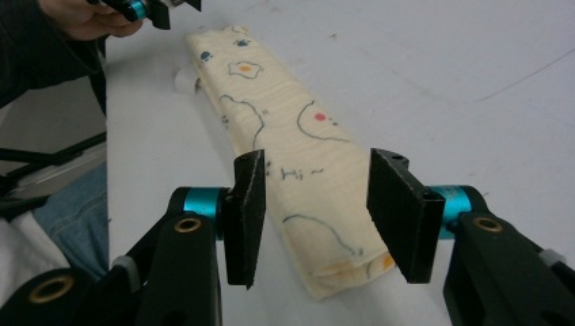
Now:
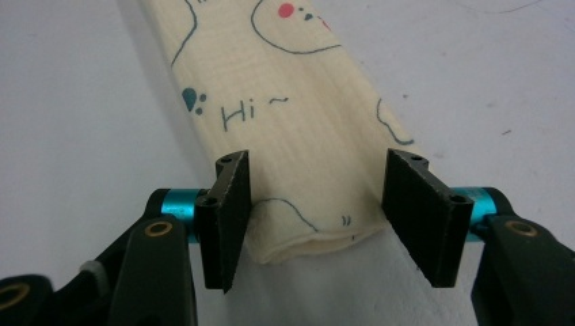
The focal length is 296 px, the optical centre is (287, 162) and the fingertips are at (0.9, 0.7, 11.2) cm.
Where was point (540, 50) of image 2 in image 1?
[509, 127]
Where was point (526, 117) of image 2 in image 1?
[501, 181]
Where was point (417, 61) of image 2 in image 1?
[412, 147]
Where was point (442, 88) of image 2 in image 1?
[433, 165]
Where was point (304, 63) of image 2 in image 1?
[332, 147]
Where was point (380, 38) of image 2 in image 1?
[383, 133]
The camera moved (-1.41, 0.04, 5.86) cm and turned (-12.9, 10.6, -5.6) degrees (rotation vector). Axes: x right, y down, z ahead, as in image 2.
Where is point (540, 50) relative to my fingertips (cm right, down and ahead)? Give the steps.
In image 1: (509, 127)
Lens distortion: small
Without the rotation = (509, 127) rotated by (12.9, -10.6, 5.6) degrees = (445, 83)
Disparity in x = 445 − 540 = -95 px
Pixels from centre = 445 − 287 = 158 px
Depth = (focal length × move right − pixels from centre × move ahead) / disparity = (296 × (-1.41) − 158 × 5.86) / (-95) = (-417.36 − 925.88) / (-95) = -1343.24 / (-95) = 14.1 cm
Right of the camera ≈ 12.2 cm
Down from the camera ≈ -5.4 cm
From the fingertips = (right, down, depth) − fingertips = (12.2, -5.4, 14.1) − (0.9, 0.7, 11.2) = (11.3, -6.1, 2.9) cm
If I closed now, would that point be between the fingertips? no
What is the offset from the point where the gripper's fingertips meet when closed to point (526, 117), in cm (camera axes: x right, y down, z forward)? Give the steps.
In image 1: (501, 181)
Lens distortion: small
Without the rotation = (501, 181) rotated by (12.9, -10.6, 5.6) degrees = (428, 132)
Disparity in x = 428 − 526 = -98 px
Pixels from centre = 428 − 287 = 141 px
Depth = (focal length × move right − pixels from centre × move ahead) / disparity = (296 × (-1.41) − 141 × 5.86) / (-98) = (-417.36 − 826.26) / (-98) = -1243.62 / (-98) = 12.7 cm
Right of the camera ≈ 10.4 cm
Down from the camera ≈ -2.0 cm
From the fingertips = (right, down, depth) − fingertips = (10.4, -2.0, 12.7) − (0.9, 0.7, 11.2) = (9.5, -2.7, 1.5) cm
If I closed now, would that point be between the fingertips? no
